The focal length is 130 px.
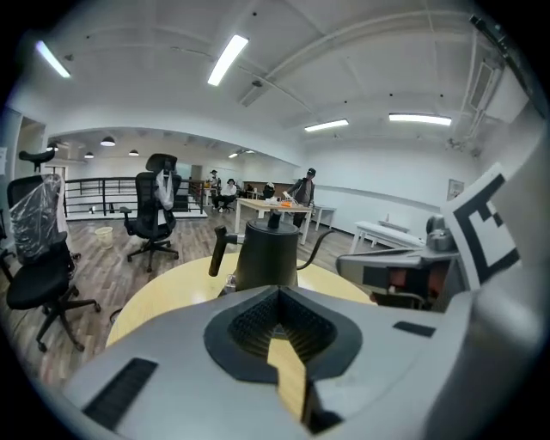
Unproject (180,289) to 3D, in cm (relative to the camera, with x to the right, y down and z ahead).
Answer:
(-23.2, 16.9, 25.3)

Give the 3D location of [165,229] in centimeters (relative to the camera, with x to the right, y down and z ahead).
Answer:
(-116.0, 9.2, 112.0)

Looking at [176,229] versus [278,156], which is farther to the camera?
[278,156]

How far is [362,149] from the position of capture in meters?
3.154

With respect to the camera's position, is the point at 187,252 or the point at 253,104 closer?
the point at 187,252

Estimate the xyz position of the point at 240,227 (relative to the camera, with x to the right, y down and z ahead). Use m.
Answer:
(-0.828, 0.164, 2.940)

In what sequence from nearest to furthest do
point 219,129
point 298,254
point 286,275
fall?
point 286,275, point 298,254, point 219,129

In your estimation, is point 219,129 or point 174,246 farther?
point 219,129

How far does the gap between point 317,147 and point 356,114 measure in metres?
1.929

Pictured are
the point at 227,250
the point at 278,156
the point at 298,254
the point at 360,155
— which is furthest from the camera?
the point at 278,156

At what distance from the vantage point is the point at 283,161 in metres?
4.403

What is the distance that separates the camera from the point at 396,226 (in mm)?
2626

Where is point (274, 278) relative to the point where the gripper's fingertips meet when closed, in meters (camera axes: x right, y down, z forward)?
(-0.010, 0.046, 0.101)

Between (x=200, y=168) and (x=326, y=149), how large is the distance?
4.997 metres

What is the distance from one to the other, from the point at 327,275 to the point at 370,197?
386.3 centimetres

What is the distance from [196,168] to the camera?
4.707 metres

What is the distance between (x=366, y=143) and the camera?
3036 millimetres

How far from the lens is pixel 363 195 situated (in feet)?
11.027

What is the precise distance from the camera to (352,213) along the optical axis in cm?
361.7

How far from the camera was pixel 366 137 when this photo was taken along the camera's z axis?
9.837 feet

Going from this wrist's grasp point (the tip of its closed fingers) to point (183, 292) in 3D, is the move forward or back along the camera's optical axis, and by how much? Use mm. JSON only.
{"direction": "forward", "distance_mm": 136}

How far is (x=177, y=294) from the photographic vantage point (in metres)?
0.235

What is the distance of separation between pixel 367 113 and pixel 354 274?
3.926 meters

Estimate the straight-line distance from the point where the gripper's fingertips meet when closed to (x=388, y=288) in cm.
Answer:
9.4

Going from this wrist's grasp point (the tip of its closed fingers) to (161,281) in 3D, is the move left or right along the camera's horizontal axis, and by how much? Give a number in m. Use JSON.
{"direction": "left", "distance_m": 0.309}

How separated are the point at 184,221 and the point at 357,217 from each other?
15.181 ft

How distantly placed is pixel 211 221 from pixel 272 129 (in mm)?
3369
